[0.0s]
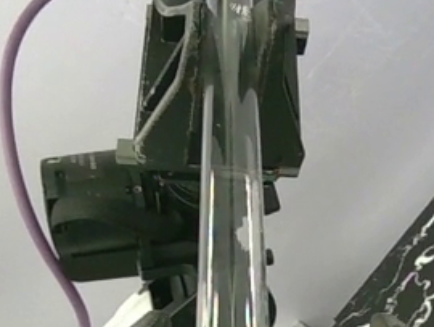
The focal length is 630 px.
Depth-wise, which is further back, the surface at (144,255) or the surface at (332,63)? Measured from the camera, the farther of the surface at (144,255) and the surface at (332,63) is the surface at (332,63).
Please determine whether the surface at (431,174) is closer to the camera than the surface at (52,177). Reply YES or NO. NO.
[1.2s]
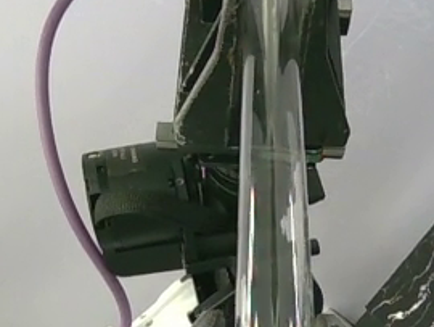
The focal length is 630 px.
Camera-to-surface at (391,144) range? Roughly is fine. From the lens, the surface at (391,144) is about 0.76 meters away.
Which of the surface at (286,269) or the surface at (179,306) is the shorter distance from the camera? In the depth comparison of the surface at (286,269) and the surface at (179,306), the closer one is the surface at (286,269).
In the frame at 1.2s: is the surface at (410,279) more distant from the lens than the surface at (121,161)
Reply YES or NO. YES.
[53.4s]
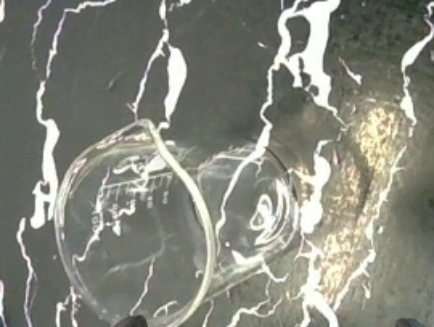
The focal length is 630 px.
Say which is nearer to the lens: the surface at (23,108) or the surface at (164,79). Of the surface at (164,79) and the surface at (23,108), the one nearer the lens is the surface at (164,79).
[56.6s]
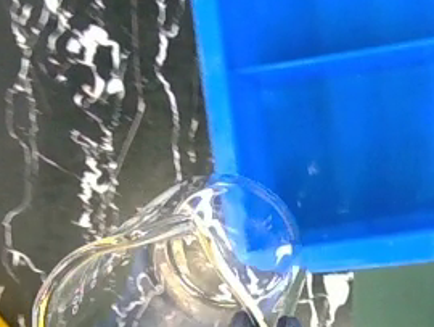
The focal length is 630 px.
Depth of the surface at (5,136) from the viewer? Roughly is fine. The photo places the surface at (5,136) at a depth of 0.40 meters.
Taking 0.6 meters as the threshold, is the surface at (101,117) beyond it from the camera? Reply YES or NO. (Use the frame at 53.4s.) NO.
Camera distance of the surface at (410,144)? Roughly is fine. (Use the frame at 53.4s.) The distance from the camera to the surface at (410,144) is 0.21 meters.
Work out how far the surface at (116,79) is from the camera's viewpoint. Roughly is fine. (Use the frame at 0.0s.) Measured from the camera, the surface at (116,79) is 0.68 meters away.
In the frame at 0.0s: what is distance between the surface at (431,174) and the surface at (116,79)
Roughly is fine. A straight line from the surface at (431,174) to the surface at (116,79) would be 0.40 meters long.
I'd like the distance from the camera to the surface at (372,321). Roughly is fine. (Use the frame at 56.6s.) Along the camera's viewing axis, the surface at (372,321) is 0.34 meters out.
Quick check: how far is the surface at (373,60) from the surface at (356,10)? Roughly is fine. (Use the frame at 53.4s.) Taking depth into account, the surface at (373,60) and the surface at (356,10) are 0.02 meters apart.
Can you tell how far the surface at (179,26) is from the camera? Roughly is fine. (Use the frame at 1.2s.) From the lens, the surface at (179,26) is about 0.67 meters away.
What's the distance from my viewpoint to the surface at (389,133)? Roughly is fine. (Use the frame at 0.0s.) The surface at (389,133) lies at roughly 0.78 meters from the camera.
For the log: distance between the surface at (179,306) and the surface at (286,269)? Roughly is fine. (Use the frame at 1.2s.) The surface at (179,306) and the surface at (286,269) sit about 0.25 meters from each other.
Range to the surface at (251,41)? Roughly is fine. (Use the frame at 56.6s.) The z-distance from the camera to the surface at (251,41) is 0.35 meters.
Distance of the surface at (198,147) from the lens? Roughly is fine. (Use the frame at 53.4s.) The photo places the surface at (198,147) at a depth of 0.25 meters.
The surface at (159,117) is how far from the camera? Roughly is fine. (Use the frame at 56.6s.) The distance from the camera to the surface at (159,117) is 0.37 meters.
